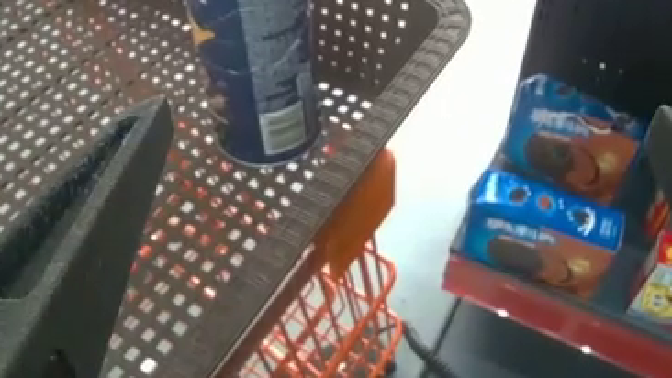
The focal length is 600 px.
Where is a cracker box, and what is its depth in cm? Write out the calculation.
Location: (542, 233)
Edges: (470, 208), (612, 258)
Span in pixels = sqrt((612 - 470)**2 + (258 - 208)**2) = 151 px
Physical span ~ 13.9 cm
Distance from the camera = focal length * physical span / span in pixels = 600 * 13.9 / 151 = 55.2 cm
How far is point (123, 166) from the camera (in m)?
0.10
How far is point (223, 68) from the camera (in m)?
0.30
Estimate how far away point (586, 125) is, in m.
0.65
